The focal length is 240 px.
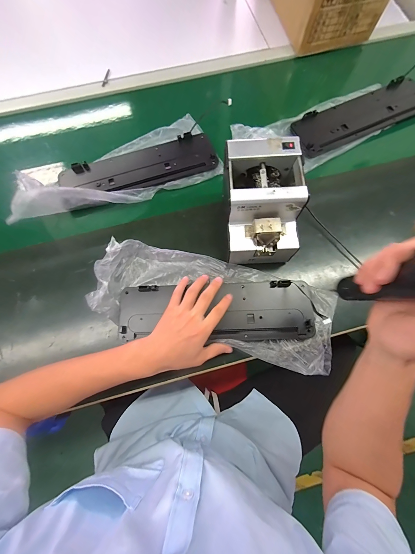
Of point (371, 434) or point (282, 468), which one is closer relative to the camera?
point (371, 434)

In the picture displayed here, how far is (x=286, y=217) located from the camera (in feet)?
1.394

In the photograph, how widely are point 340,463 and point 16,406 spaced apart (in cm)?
47.8

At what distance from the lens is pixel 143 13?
1.124m

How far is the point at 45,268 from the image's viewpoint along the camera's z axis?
1.636 ft

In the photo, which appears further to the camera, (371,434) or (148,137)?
(148,137)

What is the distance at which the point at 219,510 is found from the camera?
0.264 m

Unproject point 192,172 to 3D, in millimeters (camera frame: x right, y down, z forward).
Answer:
(-34, -242, 551)

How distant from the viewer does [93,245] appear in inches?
19.82

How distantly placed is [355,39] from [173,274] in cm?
81.7

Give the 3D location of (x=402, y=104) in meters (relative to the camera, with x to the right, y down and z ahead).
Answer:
(0.480, -0.425, 0.583)

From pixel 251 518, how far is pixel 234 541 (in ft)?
0.114

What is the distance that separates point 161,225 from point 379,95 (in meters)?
0.641

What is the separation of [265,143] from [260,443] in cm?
59.3

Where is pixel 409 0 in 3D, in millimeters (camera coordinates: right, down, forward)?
(594, -810, 694)

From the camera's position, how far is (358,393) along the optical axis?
0.303 metres

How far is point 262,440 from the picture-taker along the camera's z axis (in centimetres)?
51.1

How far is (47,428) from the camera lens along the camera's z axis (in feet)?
3.071

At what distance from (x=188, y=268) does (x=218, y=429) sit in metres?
0.315

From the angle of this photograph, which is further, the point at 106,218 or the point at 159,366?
the point at 106,218

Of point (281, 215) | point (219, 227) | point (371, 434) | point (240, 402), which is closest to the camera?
point (371, 434)

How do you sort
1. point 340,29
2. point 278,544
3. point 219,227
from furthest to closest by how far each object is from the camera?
point 340,29, point 219,227, point 278,544

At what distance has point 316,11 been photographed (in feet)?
1.854
